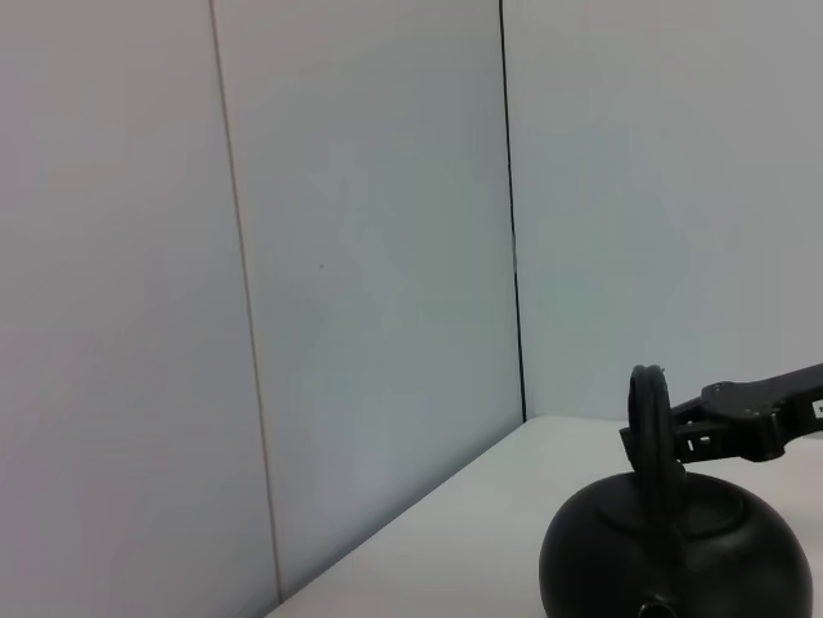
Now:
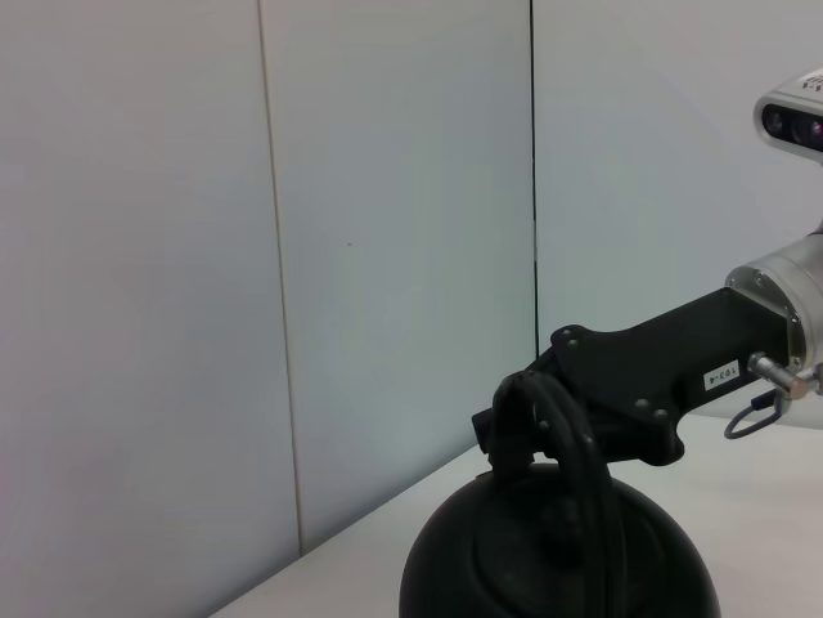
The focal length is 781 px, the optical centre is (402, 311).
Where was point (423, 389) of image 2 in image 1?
[405, 415]
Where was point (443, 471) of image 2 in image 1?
[428, 500]
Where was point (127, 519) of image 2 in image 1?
[87, 579]
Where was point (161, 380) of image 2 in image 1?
[120, 425]
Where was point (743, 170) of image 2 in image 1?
[727, 177]
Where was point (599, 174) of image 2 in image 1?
[579, 184]
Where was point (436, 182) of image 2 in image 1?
[412, 198]
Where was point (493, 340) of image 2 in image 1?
[476, 359]
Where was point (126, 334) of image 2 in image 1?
[79, 378]
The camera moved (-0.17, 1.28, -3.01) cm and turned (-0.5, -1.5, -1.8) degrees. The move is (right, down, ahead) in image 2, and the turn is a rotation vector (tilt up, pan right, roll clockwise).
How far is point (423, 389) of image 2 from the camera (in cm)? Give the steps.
Match in image 1: (405, 415)
Lens distortion: small
Corrected for the turn = (405, 415) rotated by (0.5, 1.5, 1.8) degrees = (422, 408)
Disparity in y = 408 − 389 = 19 px
Pixels from centre = 408 − 311 = 97 px
Depth = (focal length × move down − pixels from centre × move ahead) ÷ disparity = (781 × 1.28 − 97 × (-3.01)) ÷ 19 = (999.68 − (-291.97)) ÷ 19 = 1291.65 ÷ 19 = 68.0 cm
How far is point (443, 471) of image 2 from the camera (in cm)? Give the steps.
Match in image 1: (428, 500)
Lens distortion: small
Corrected for the turn = (428, 500) rotated by (0.5, 1.5, 1.8) degrees = (443, 494)
Disparity in y = 494 − 471 = 23 px
Pixels from centre = 494 − 311 = 183 px
Depth = (focal length × move down − pixels from centre × move ahead) ÷ disparity = (781 × 1.28 − 183 × (-3.01)) ÷ 23 = (999.68 − (-550.83)) ÷ 23 = 1550.51 ÷ 23 = 67.4 cm
